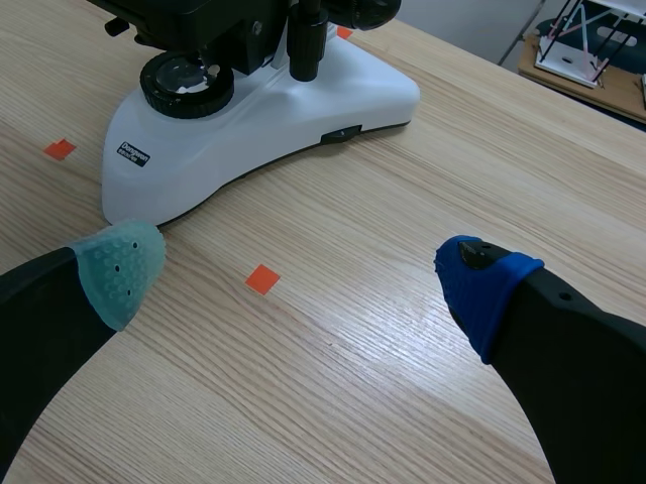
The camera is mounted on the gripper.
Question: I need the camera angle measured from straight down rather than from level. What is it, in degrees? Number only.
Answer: 30

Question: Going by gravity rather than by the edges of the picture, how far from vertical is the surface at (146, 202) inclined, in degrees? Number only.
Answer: 22

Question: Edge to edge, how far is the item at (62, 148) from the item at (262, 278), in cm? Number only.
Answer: 19.6

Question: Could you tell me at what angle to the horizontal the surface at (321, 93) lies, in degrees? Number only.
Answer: 19

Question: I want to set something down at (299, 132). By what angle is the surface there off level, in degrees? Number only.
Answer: 88

